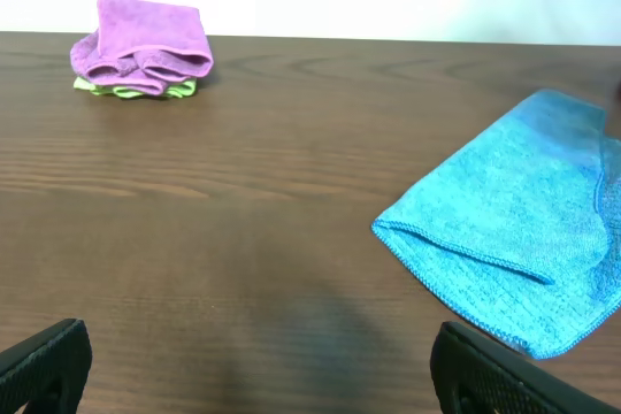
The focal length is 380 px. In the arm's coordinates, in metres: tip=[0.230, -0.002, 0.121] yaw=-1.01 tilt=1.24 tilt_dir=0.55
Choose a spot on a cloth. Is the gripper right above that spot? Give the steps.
Cloth: at (501, 230)
Spot straight below the gripper: below the image
Gap right in the image ≈ 0.201 m
Gap up in the image ≈ 0.156 m
Image right, in the arm's axes = (cos(yaw), sin(yaw)) = (cos(-1.01), sin(-1.01)) = (0.532, -0.847)
Image up, in the arm's axes = (-sin(yaw), cos(yaw)) = (0.847, 0.532)
Move = gap right · image right + gap up · image up = 0.201 · (0.532, -0.847) + 0.156 · (0.847, 0.532) = (0.239, -0.087) m
New position = tip + move = (0.230, -0.002) + (0.239, -0.087) = (0.469, -0.089) m
Distance to move = √(0.239² + (-0.087)²) = 0.254 m
Lined up (within 0.02 m)? 0.254 ≥ 0.02, so no
